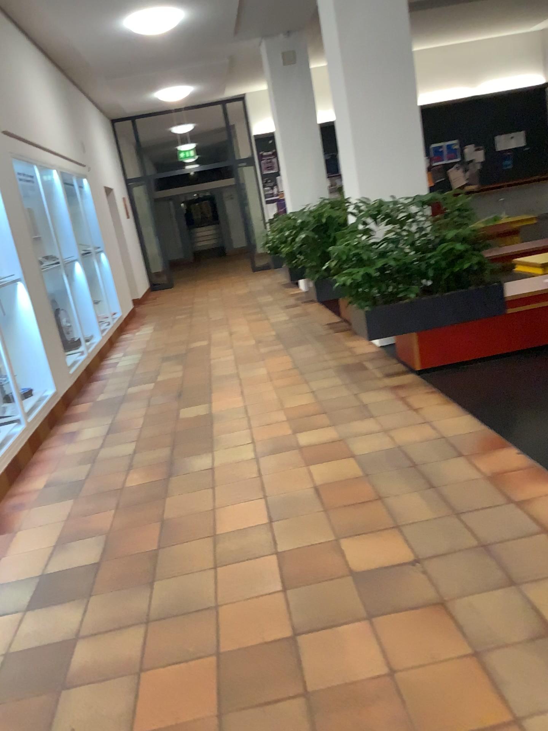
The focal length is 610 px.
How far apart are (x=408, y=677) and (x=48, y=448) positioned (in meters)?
3.14

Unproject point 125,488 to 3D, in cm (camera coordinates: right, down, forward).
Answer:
(-81, 72, 334)

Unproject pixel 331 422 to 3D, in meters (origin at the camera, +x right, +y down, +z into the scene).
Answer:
(0.36, 0.40, 3.73)

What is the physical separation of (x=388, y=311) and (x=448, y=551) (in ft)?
7.28

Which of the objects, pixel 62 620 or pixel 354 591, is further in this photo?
pixel 62 620

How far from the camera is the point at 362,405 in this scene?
3.91 meters

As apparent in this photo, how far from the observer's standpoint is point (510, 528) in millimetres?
2320

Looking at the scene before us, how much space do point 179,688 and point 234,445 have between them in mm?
1896

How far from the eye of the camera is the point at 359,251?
425cm

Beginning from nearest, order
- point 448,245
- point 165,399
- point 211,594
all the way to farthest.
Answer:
point 211,594, point 448,245, point 165,399

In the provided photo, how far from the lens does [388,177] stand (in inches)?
182

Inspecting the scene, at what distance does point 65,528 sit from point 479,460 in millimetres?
2044

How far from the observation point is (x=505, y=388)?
377 cm

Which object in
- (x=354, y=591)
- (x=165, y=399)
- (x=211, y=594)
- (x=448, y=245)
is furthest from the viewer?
(x=165, y=399)

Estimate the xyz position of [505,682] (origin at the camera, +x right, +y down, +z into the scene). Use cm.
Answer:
(63, 88, 165)

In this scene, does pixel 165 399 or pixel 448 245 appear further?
pixel 165 399

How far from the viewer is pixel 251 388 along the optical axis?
468cm

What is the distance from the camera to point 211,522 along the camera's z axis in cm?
280

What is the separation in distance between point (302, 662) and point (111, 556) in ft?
3.71

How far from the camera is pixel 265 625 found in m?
2.05

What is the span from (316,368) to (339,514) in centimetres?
227

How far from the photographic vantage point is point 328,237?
4.66 m

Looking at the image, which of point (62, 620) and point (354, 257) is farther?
point (354, 257)
